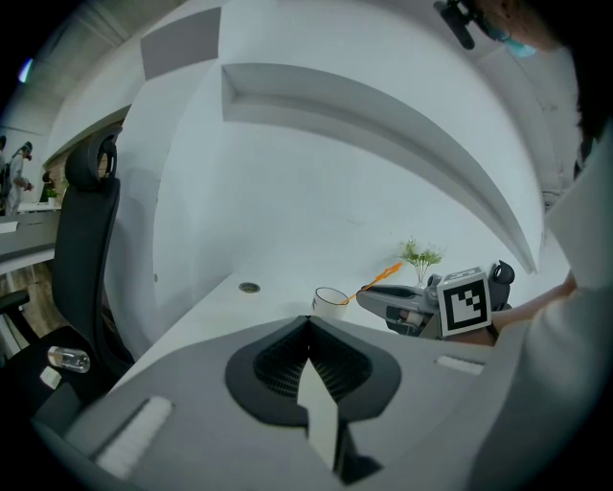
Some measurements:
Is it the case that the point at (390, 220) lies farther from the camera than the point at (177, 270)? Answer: Yes
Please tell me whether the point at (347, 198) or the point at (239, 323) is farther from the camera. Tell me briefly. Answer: The point at (347, 198).
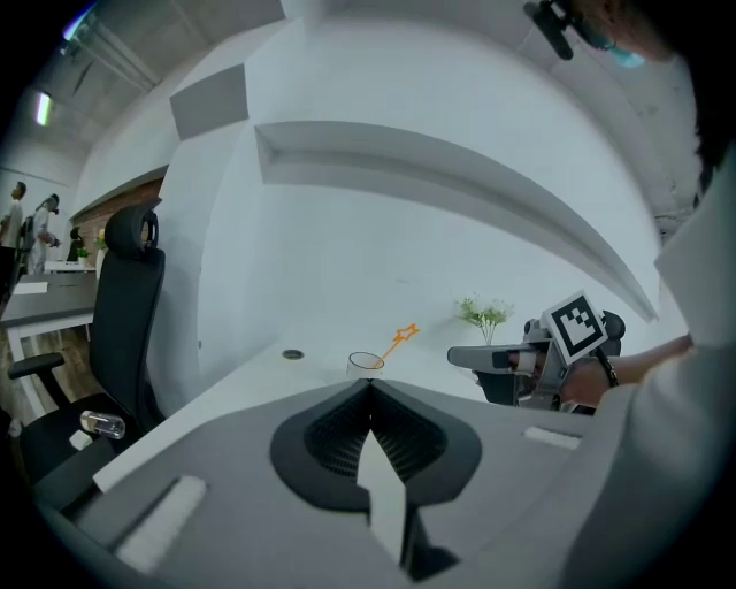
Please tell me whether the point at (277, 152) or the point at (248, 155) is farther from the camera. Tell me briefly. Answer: The point at (277, 152).
